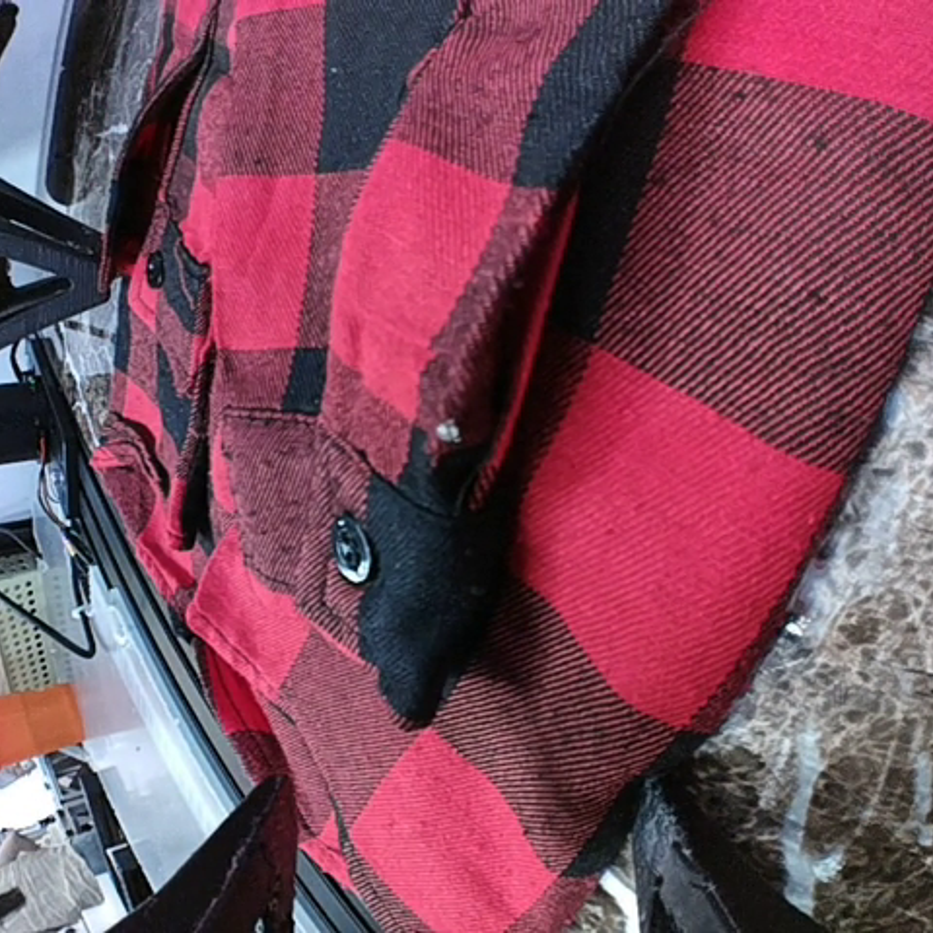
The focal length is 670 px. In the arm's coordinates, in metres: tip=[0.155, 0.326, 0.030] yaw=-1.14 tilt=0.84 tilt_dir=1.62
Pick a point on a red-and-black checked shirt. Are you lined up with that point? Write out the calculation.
Red-and-black checked shirt: pixel (523, 300)
Spot straight below the gripper: (495, 788)
Offset right in the picture ≈ 0.010 m
Offset up in the picture ≈ 0.074 m
Picture right, in the arm's axes = (cos(yaw), sin(yaw)) = (cos(-1.14), sin(-1.14)) = (0.418, -0.909)
Picture up, in the arm's axes = (-sin(yaw), cos(yaw)) = (0.909, 0.418)
Move = offset right * picture right + offset up * picture up = 0.010 * (0.418, -0.909) + 0.074 * (0.909, 0.418) = (0.071, 0.022) m
Goal = tip + move = (0.155, 0.326) + (0.071, 0.022) = (0.226, 0.348) m
Length of the move = sqrt(0.071^2 + 0.022^2) = 0.074 m
Lined up (within 0.02 m)? 0.074 >= 0.02, so no
